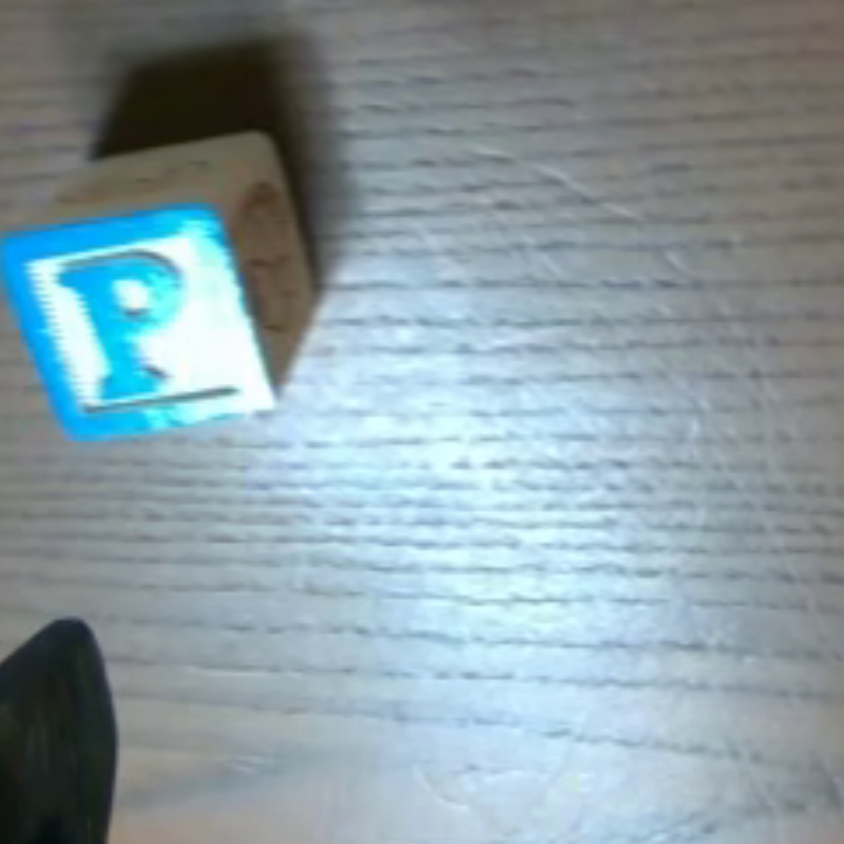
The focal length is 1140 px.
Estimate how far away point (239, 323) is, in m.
0.143
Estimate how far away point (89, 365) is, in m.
0.146
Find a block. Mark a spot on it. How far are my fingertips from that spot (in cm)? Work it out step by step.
Where the fingertips would meet: pixel (455, 699), depth ≈ 9.5 cm
Block: pixel (155, 274), depth ≈ 14.1 cm
Forward = object depth − fingertip depth = 14.1 − 9.5 = 4.6 cm
Right of the fingertips ≈ -3.7 cm
Down from the fingertips ≈ -3.6 cm
Total distance = √(forward² + right² + down²) = √(4.6² + (-3.7)² + (-3.6)²) = 6.9 cm
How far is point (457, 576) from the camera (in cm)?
19.2
